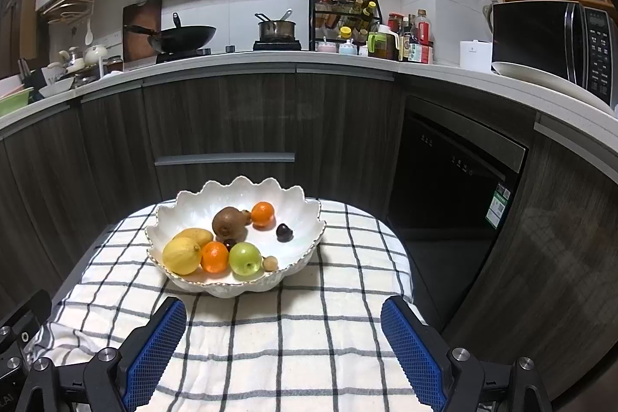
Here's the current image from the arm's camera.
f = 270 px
Query: In the OpenGL convention, where the camera looks down the negative z axis, which object has a z value nearer to zero, the kiwi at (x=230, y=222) or the wok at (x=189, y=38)?
Result: The kiwi.
Query: Looking from the camera, where would a wedge on the dishwasher stop it from drifting sideways into the kiwi, left or right?
Result: Left.
Query: Would pulling the white scalloped bowl at (x=191, y=210) to the right bring it closer to the centre of the photo?
Result: Yes.
Query: If a visual-servo error is the wok's pixel position minus the dishwasher's, does the x part of that error point right or left?
Result: Left.
Query: Suppose a cable pulls the wok and the dishwasher toward the lens at the same speed. Does the wok arrive first?
Result: No.
Query: Which way should the wok slide to reach the farther side edge of the photo, right or left?
Result: Right.
